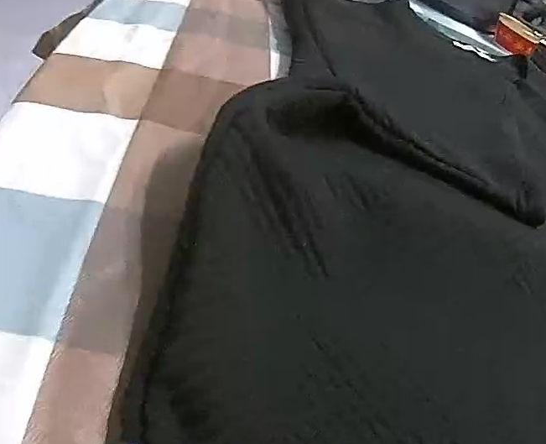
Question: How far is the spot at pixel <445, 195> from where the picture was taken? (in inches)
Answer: 11.1

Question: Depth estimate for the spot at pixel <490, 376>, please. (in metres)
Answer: 0.199

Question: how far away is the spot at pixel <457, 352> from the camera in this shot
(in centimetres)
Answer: 20.3

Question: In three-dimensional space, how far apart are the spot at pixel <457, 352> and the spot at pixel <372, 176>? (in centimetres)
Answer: 10.3

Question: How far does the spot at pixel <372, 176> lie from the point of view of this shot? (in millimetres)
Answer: 268

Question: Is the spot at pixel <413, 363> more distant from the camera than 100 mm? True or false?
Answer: true

